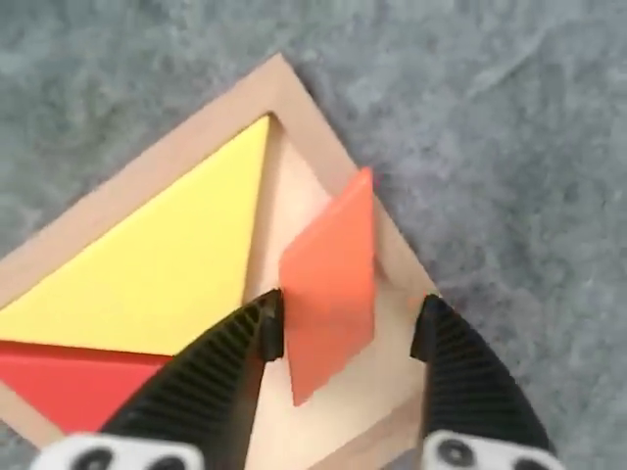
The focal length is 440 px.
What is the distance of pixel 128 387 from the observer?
0.128 meters

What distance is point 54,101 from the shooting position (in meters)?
0.116

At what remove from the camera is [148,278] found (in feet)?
0.398

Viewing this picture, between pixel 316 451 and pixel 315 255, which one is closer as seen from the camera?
pixel 315 255

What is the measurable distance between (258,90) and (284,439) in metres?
0.113

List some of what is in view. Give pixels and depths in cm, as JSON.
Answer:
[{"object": "red triangle", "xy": [68, 381], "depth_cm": 12.5}, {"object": "yellow triangle", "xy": [168, 265], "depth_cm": 12.1}]

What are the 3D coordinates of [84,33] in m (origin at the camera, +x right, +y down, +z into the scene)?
(-0.057, -0.050, 0.113)

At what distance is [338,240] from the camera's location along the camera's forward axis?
0.123 m

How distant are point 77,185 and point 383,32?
0.307 feet

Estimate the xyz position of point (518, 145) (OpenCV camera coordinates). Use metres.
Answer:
(0.064, -0.026, 0.137)

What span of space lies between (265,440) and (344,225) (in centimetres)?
8.1

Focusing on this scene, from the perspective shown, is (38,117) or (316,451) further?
(316,451)

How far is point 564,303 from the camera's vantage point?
154 millimetres

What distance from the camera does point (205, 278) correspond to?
4.84 inches

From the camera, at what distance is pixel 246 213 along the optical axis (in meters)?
0.120

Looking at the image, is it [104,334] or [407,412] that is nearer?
[104,334]

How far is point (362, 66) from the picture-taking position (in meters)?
0.124

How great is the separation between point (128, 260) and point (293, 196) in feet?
0.158
